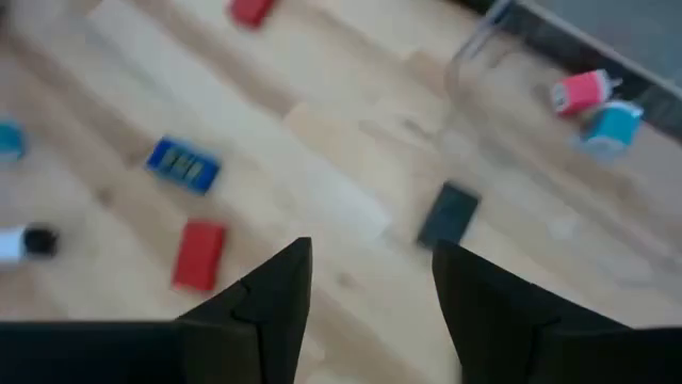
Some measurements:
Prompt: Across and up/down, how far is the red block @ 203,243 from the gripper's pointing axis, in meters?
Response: The gripper should go 0.135 meters left and 0.095 meters down.

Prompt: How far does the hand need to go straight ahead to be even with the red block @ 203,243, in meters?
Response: 0.180 meters ahead.

